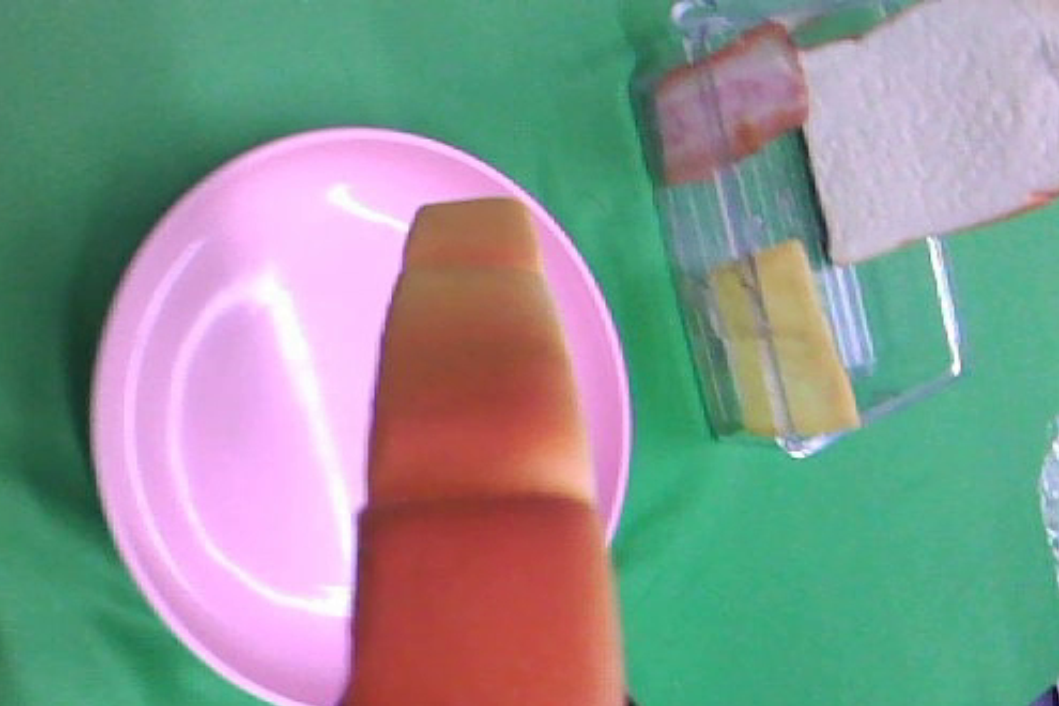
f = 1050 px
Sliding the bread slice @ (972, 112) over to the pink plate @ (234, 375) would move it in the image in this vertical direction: down.
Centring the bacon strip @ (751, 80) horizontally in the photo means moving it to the left.
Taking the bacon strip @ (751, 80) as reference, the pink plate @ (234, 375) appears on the left side in the photo.
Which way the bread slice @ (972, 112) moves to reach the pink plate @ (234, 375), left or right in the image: left.
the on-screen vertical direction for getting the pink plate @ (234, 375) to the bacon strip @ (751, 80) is up
